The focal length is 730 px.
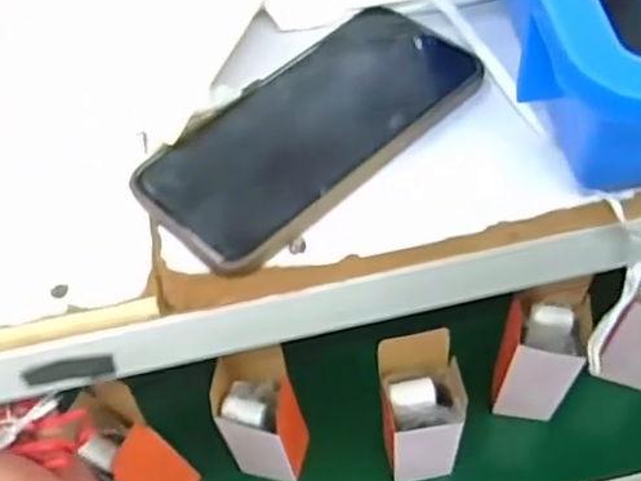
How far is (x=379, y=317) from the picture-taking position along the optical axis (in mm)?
338

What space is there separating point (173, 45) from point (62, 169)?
0.079 metres

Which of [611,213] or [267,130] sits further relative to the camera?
[267,130]

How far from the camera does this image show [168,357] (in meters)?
0.337

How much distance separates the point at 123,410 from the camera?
0.679 m

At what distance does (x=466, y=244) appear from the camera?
302mm

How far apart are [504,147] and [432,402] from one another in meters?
0.354

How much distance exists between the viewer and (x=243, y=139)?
0.328m

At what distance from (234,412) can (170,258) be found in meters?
0.383

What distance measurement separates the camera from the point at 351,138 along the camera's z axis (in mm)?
318

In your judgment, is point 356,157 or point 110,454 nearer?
point 356,157

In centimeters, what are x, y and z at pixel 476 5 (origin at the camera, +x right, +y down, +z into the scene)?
(7.5, -11.3, 35.4)

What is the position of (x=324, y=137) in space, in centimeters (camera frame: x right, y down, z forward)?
(0.2, -4.5, 32.2)

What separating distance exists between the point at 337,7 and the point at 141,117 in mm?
113

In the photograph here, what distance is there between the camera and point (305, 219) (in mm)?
298

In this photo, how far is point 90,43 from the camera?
13.84 inches

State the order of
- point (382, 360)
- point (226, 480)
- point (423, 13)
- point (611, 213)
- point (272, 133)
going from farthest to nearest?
point (226, 480) > point (382, 360) > point (423, 13) > point (272, 133) > point (611, 213)

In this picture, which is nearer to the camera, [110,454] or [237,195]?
[237,195]

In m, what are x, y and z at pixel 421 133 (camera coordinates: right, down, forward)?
(0.045, -0.048, 0.324)

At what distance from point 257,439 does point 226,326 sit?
13.70 inches

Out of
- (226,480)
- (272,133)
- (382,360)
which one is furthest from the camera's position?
(226,480)

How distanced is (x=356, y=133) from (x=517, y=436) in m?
0.661

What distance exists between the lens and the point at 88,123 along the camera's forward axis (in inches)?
13.67
